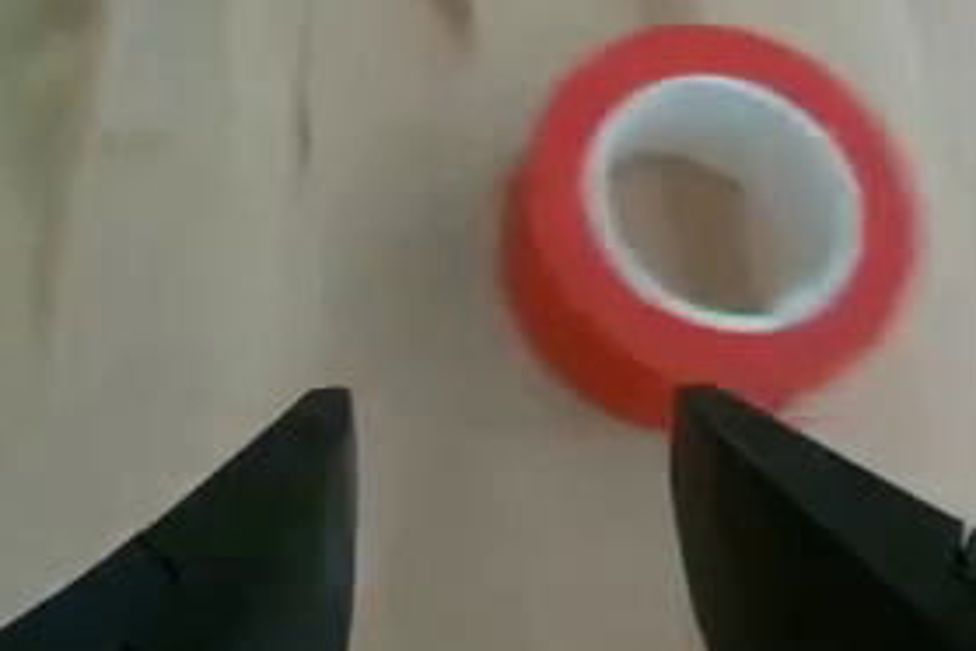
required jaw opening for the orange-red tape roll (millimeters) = 60
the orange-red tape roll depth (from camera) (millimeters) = 183
